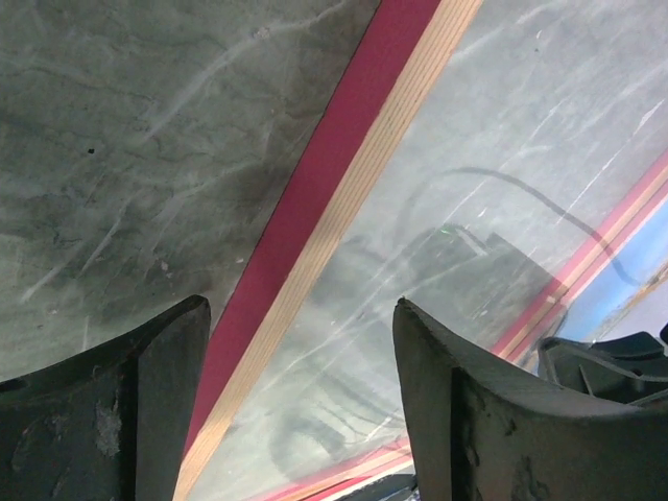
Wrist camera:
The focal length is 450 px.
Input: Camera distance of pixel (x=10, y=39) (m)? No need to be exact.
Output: 0.08 m.
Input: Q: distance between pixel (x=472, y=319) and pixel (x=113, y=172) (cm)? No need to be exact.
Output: 28 cm.
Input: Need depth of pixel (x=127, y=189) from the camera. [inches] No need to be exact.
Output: 5 in.
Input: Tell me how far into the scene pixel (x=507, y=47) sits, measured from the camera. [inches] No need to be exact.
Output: 7 in.
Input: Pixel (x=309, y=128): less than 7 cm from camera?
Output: No.
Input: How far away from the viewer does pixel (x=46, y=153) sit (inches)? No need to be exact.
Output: 4 in.
